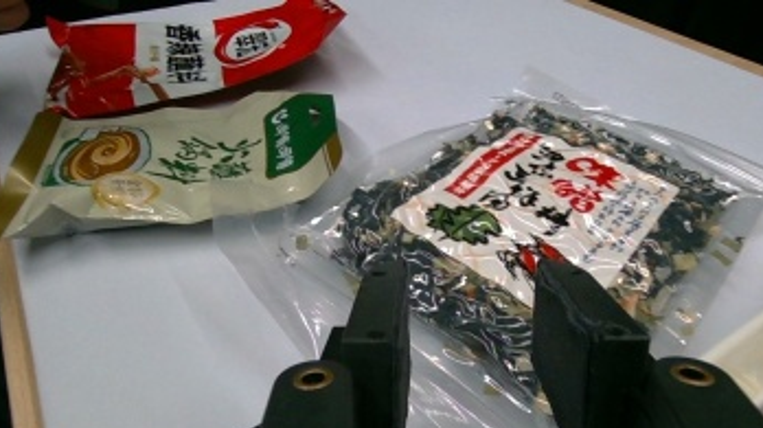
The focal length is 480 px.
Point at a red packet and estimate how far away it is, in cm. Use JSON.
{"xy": [132, 64], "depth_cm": 34.4}
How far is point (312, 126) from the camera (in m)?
0.269
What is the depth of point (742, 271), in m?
0.230
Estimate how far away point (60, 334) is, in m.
0.200
